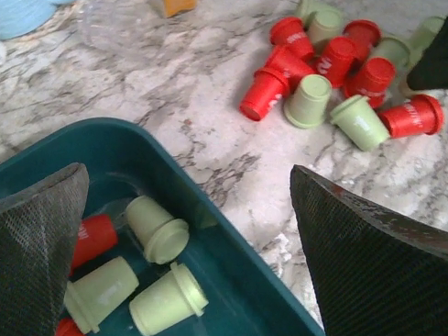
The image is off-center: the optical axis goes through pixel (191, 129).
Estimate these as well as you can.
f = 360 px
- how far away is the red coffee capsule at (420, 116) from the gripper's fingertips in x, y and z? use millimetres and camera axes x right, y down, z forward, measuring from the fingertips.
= (198, -29, 147)
